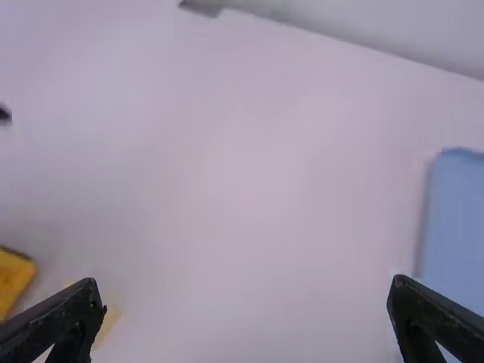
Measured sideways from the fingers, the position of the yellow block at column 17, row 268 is 182 millimetres to the left.
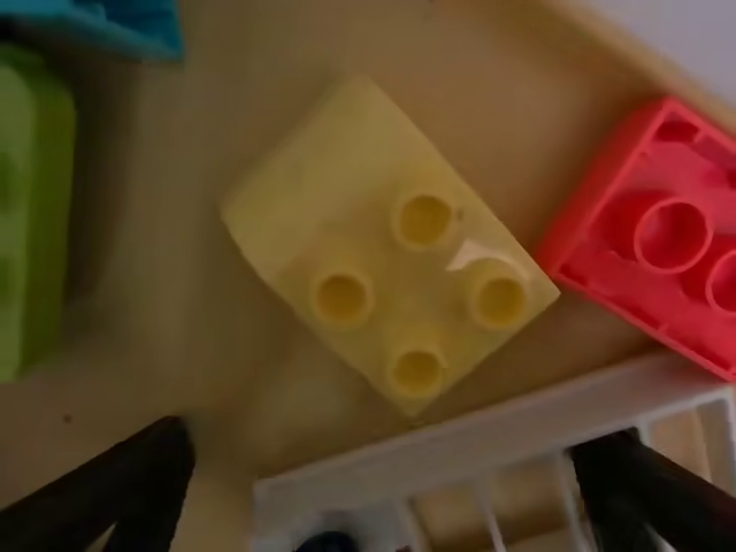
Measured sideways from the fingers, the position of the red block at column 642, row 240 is 47 millimetres to the right.
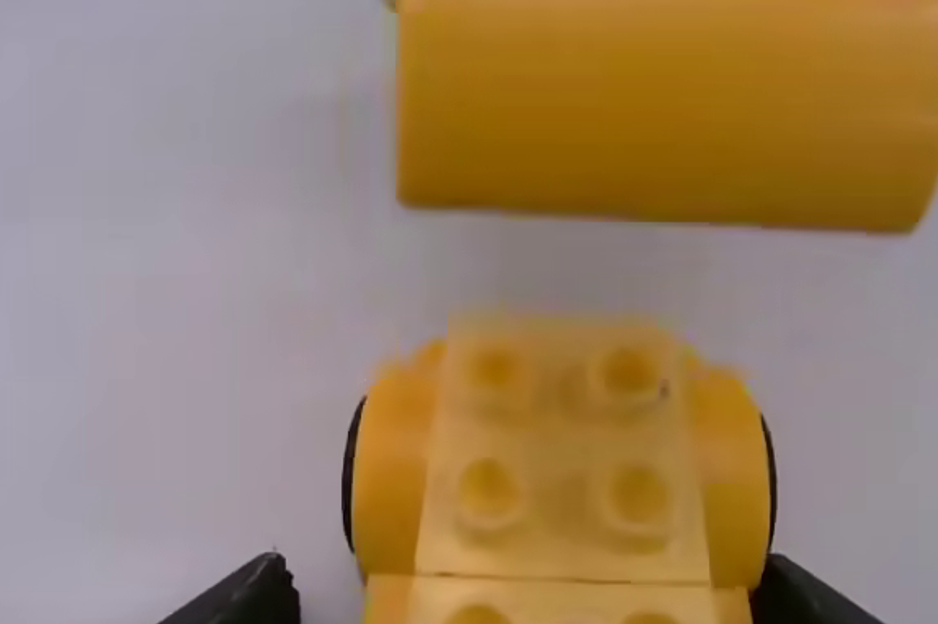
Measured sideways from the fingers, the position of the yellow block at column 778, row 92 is 21 millimetres to the right.
